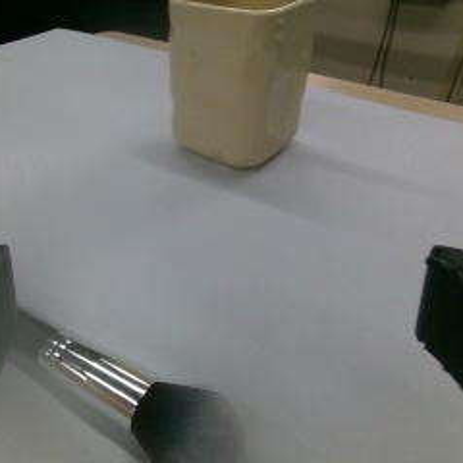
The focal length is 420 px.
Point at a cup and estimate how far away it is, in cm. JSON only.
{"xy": [240, 78], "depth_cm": 26.1}
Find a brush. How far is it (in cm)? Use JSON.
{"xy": [99, 371], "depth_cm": 17.6}
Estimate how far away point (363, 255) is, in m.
0.237
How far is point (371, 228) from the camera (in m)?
0.256
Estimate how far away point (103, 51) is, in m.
0.546
